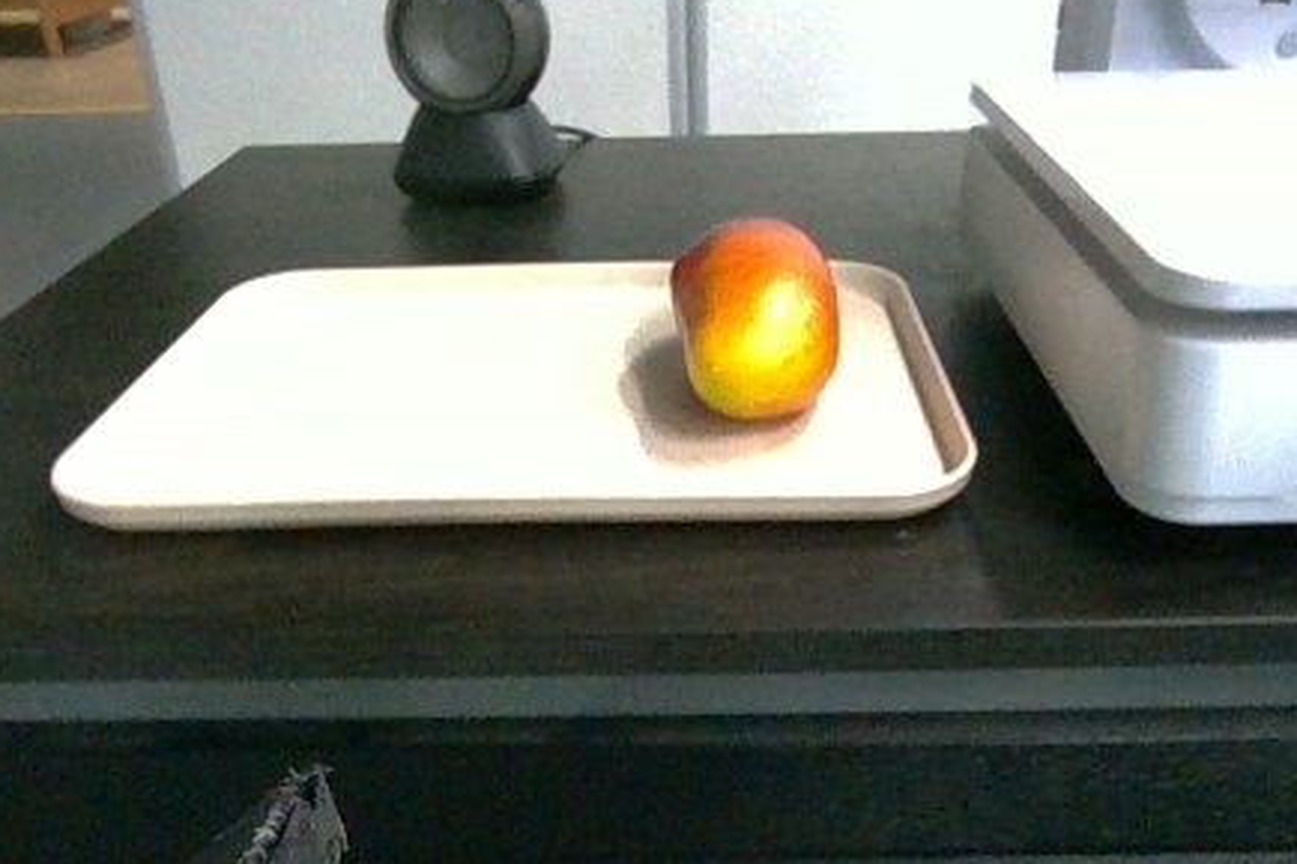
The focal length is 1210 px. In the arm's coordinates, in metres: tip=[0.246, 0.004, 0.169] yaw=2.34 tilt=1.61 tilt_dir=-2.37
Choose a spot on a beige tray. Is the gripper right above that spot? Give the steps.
Beige tray: at (479, 390)
Where the gripper would land: below the image
Offset right in the image: about -0.096 m
Offset up in the image: about 0.365 m
Image right, in the arm's axes = (cos(yaw), sin(yaw)) = (cos(2.34), sin(2.34)) = (-0.696, 0.718)
Image up, in the arm's axes = (-sin(yaw), cos(yaw)) = (-0.718, -0.696)
Move = offset right * image right + offset up * image up = -0.096 * (-0.696, 0.718) + 0.365 * (-0.718, -0.696) = (-0.195, -0.323) m
Goal = tip + move = (0.246, 0.004) + (-0.195, -0.323) = (0.051, -0.319) m
Length of the move = sqrt((-0.195)^2 + (-0.323)^2) = 0.377 m
Lined up (within 0.02 m)? 0.377 >= 0.02, so no
